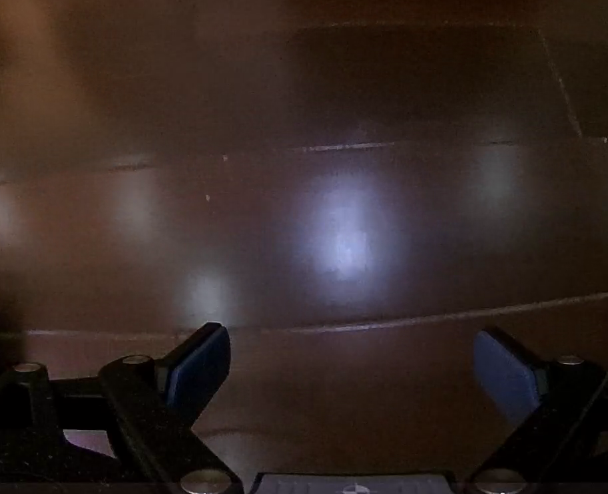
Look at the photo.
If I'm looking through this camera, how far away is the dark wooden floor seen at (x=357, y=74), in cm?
35.5
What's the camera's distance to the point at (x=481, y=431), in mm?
260
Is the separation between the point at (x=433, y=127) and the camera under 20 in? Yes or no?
Yes
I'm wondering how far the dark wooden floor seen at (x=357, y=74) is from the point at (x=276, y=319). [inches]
7.5
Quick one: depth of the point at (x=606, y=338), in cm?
27.4
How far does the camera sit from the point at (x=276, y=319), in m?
0.291
